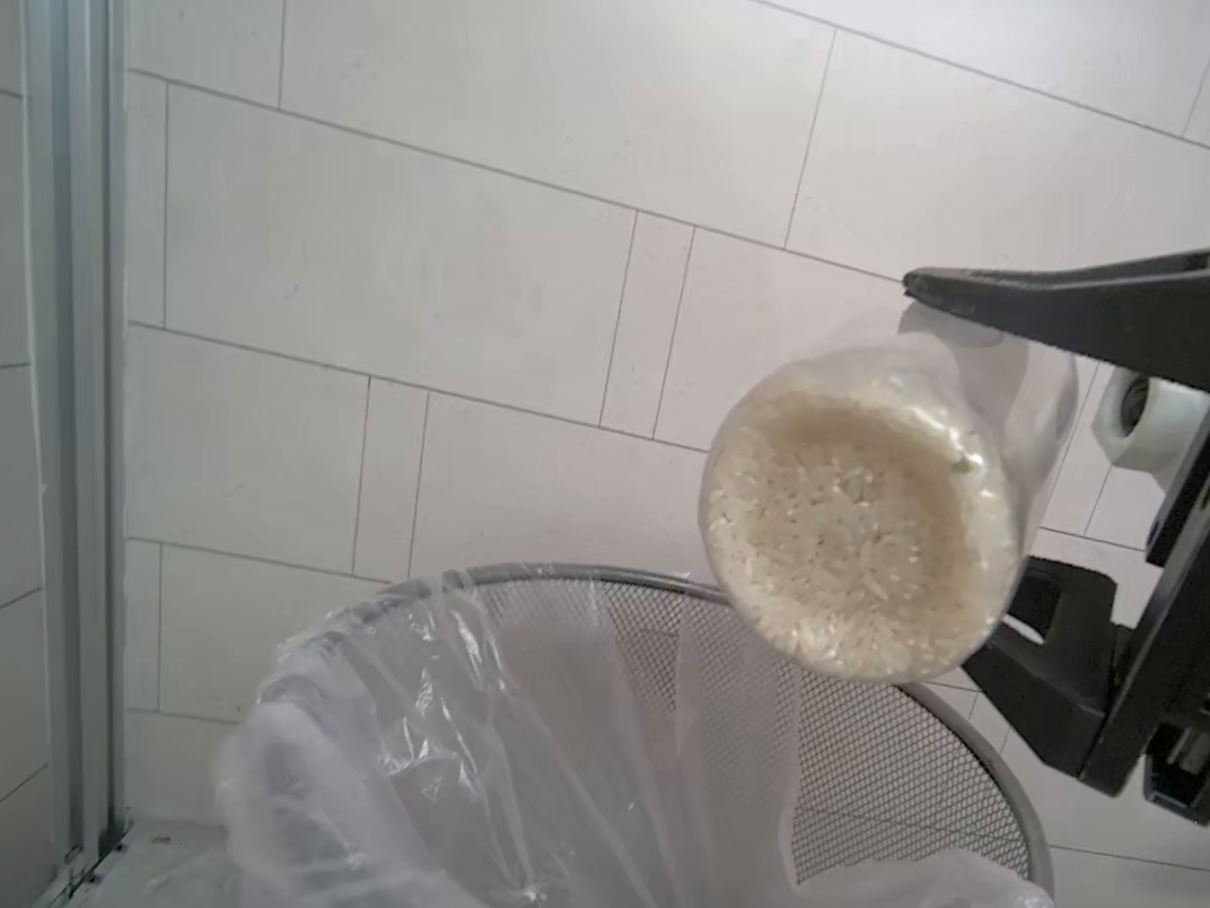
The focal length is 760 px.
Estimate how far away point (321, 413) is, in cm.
49.9
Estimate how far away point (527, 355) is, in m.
0.50
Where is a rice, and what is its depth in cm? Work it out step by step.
Location: (861, 529)
Opposite edges: (700, 515), (1021, 531)
Span in the image = √((1021 − 700)² + (531 − 515)²) = 321 px
Physical span ≈ 6.0 cm
Depth = focal length × physical span / span in the image = 760 × 6.0 / 321 = 14.2 cm
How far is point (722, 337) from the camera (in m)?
0.51
